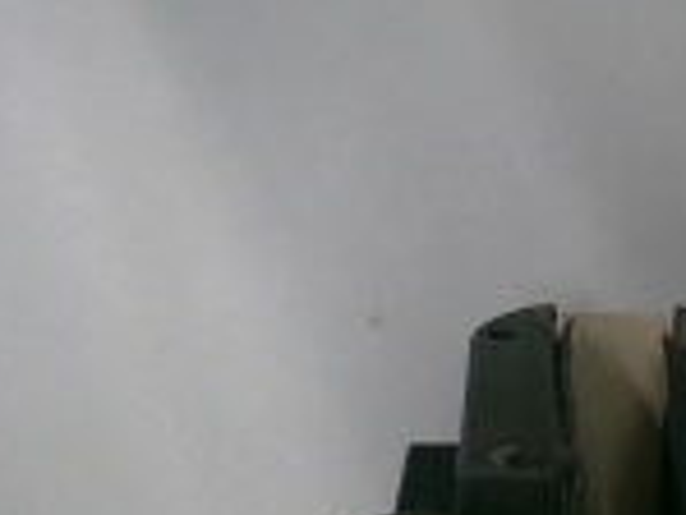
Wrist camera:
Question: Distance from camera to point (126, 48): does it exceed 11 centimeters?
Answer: yes

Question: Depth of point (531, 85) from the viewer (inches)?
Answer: Close to 5.0 inches.

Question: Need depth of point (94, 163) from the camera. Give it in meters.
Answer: Somewhere near 0.134 meters.

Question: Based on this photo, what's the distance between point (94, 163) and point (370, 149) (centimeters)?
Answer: The distance is about 3.5 centimeters.

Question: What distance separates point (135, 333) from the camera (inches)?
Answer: Depth: 4.9 inches.

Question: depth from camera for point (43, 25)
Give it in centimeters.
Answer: It's about 14.4 centimeters away.

